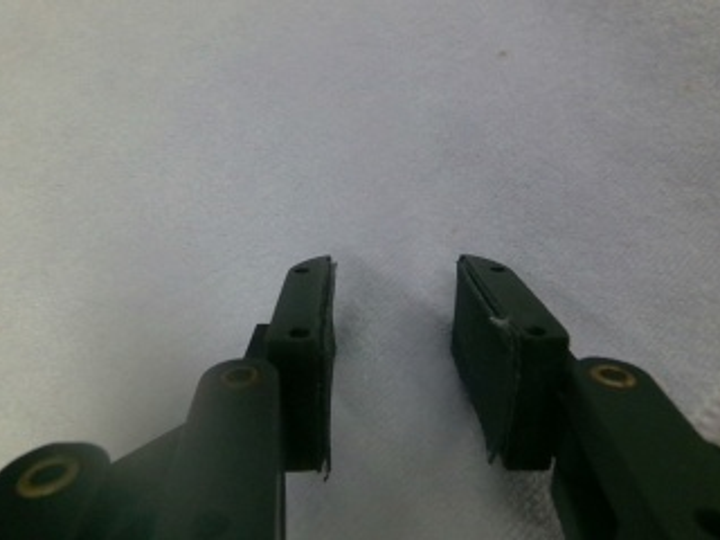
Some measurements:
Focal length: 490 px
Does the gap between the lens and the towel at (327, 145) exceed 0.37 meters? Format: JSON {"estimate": false}
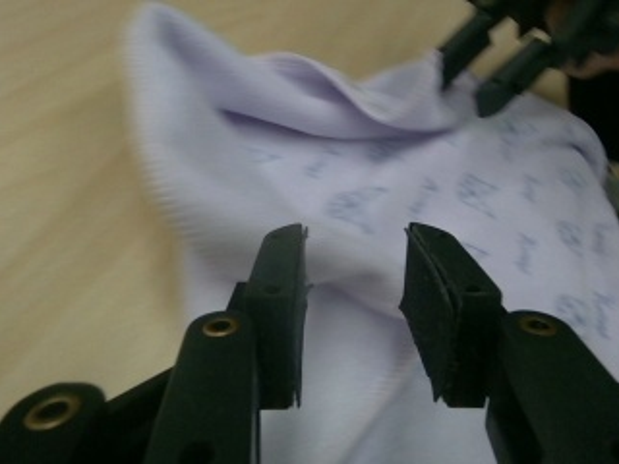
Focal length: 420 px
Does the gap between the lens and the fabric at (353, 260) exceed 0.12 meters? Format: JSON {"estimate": true}
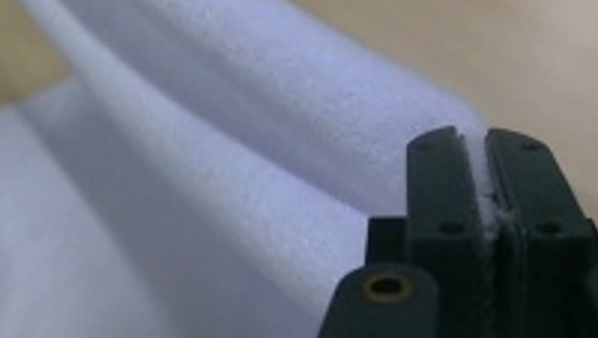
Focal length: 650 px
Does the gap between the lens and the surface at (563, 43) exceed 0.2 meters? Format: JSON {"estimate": true}
